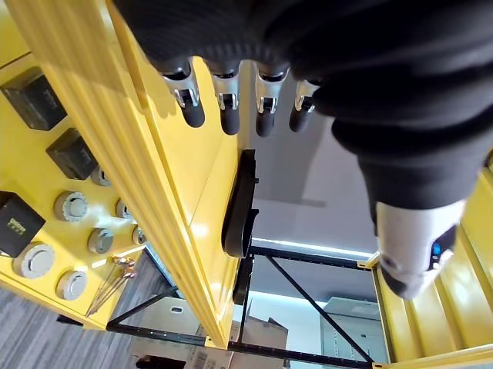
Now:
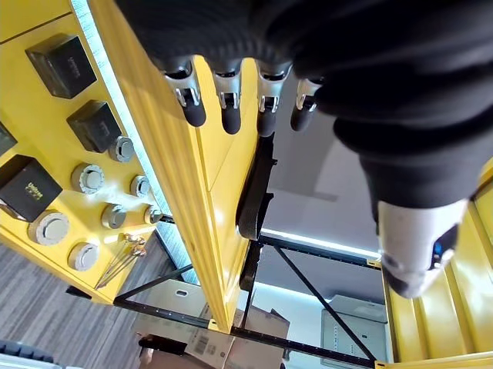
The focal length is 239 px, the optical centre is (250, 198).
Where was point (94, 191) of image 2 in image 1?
[78, 219]
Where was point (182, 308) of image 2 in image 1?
[178, 326]
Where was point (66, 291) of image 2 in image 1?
[57, 320]
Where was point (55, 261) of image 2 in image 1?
[43, 293]
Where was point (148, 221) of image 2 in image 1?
[136, 242]
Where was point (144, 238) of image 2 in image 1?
[133, 259]
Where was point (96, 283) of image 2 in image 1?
[87, 310]
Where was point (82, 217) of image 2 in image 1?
[67, 245]
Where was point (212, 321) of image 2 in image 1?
[208, 338]
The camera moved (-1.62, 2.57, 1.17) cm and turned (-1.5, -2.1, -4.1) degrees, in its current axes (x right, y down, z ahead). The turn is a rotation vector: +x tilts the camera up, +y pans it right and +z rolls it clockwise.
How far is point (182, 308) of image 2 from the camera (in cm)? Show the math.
In image 1: (178, 326)
Lens distortion: small
Corrected for the turn = (178, 326) rotated by (1.5, 2.1, 4.1) degrees = (180, 312)
Disparity in y = 312 - 308 = 4 px, too small to triangulate
Estimated depth: about 149.1 cm
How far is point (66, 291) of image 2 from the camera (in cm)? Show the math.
In image 1: (57, 320)
Lens distortion: small
Corrected for the turn = (57, 320) rotated by (1.5, 2.1, 4.1) degrees = (66, 296)
Disparity in y = 296 - 291 = 5 px, too small to triangulate
Estimated depth: about 93.9 cm
